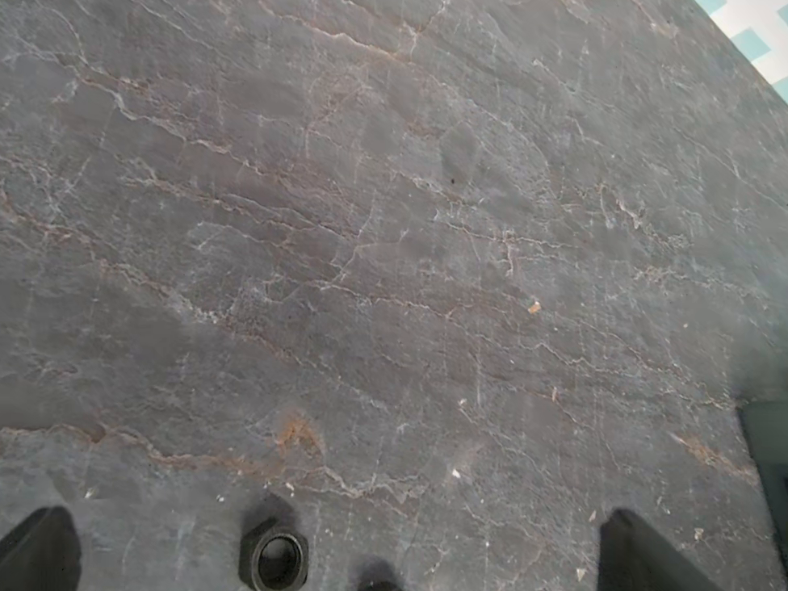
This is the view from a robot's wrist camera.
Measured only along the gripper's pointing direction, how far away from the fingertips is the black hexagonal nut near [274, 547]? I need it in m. 0.059
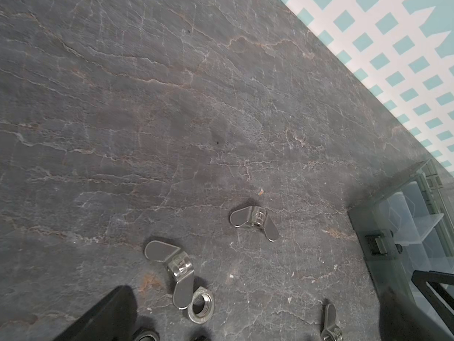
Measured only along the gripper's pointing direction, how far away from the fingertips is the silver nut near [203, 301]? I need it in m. 0.080
